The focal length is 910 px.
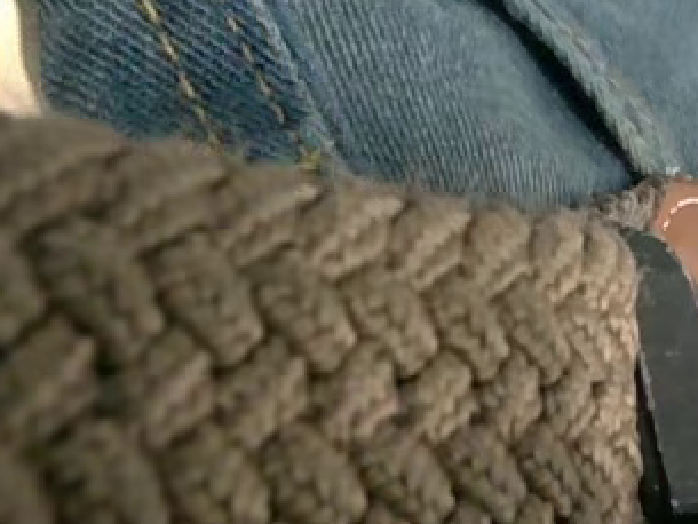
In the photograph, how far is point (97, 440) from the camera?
5.1cm

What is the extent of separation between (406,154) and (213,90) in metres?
0.02

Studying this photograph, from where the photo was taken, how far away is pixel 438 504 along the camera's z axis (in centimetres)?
5.7

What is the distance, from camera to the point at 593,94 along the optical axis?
13.0 centimetres

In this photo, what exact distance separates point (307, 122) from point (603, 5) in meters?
0.07

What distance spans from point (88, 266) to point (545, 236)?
0.110 feet

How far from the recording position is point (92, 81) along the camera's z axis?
94 mm

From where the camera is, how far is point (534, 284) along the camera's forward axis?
0.217 feet

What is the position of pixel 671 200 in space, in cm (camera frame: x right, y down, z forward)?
(4.4, -0.8, 11.9)

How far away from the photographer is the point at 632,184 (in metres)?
0.13

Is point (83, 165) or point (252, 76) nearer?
point (83, 165)

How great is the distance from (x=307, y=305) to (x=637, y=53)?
10.7cm

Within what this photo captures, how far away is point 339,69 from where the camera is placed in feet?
0.33

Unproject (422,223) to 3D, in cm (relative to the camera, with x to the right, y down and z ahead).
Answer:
(0.5, -0.3, 6.4)

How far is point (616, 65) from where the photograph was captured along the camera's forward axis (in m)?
0.14

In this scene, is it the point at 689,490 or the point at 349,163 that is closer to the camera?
the point at 689,490

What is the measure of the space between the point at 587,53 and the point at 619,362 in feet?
0.26

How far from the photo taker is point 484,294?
63mm

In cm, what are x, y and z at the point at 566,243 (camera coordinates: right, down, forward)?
(1.7, -0.1, 7.0)

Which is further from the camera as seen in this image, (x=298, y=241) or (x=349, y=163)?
(x=349, y=163)

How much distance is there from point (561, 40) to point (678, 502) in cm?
8.6
